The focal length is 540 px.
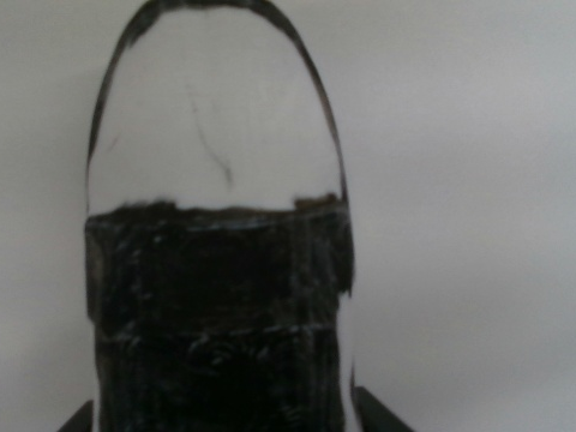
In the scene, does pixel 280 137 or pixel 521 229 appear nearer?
pixel 280 137

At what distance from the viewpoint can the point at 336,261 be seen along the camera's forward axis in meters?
0.123

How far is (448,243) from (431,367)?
0.094ft

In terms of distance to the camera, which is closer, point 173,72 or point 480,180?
point 173,72

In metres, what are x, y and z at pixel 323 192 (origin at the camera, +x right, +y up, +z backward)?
(0.006, 0.004, -0.087)

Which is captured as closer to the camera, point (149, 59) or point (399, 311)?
point (149, 59)

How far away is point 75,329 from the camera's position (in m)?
0.126

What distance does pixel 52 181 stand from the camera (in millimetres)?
121

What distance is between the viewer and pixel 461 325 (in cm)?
12.3

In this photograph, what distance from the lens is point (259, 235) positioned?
7.7cm

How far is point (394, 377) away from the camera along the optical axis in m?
0.126

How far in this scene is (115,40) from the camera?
0.117 metres

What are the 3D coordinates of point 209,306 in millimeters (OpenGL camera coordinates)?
(-11, -13, -75)

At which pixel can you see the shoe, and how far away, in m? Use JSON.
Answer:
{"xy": [217, 216], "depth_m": 0.077}

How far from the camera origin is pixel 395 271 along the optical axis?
122 mm

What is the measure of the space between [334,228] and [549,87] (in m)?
0.054

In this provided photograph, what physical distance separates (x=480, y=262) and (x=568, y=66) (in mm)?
44

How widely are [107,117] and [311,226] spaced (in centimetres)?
4.1
